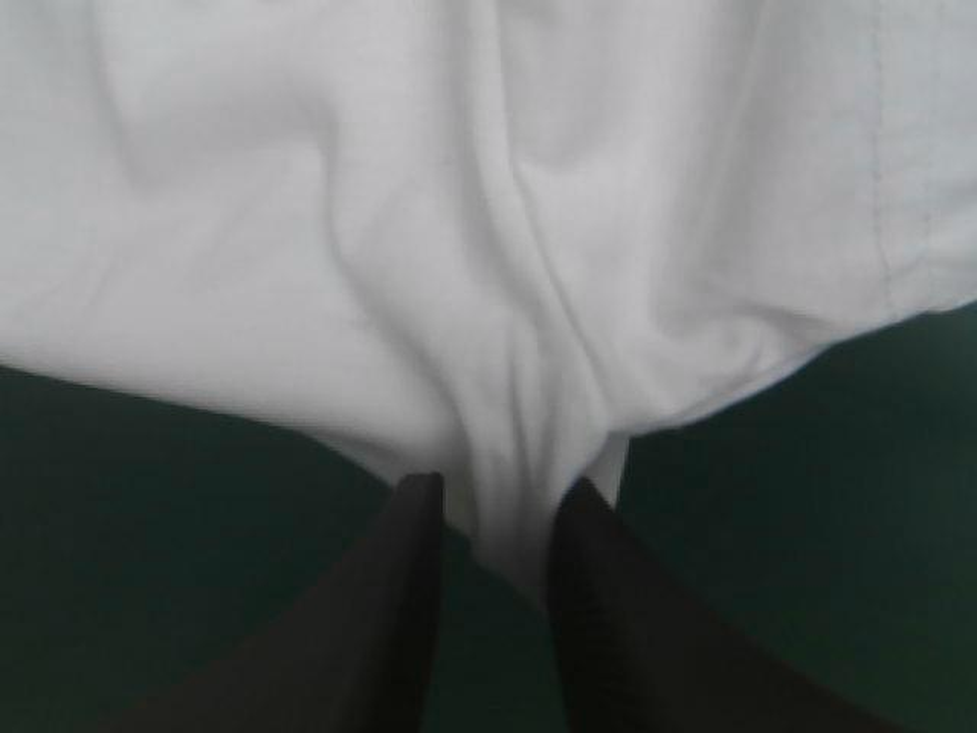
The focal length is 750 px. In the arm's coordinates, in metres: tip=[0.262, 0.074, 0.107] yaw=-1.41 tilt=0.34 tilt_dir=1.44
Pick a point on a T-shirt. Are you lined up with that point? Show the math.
T-shirt: at (503, 382)
Where the gripper would land: (497, 526)
Gap right in the picture: about -0.001 m
Gap up in the picture: about 0.023 m
Picture right, in the arm's axes = (cos(yaw), sin(yaw)) = (cos(-1.41), sin(-1.41)) = (0.160, -0.987)
Picture up, in the arm's axes = (-sin(yaw), cos(yaw)) = (0.987, 0.160)
Move = gap right * picture right + gap up * picture up = -0.001 * (0.160, -0.987) + 0.023 * (0.987, 0.160) = (0.023, 0.005) m
Goal = tip + move = (0.262, 0.074) + (0.023, 0.005) = (0.285, 0.079) m
Length of the move = sqrt(0.023^2 + 0.005^2) = 0.024 m
Lined up (within 0.02 m)? 0.024 >= 0.02, so no
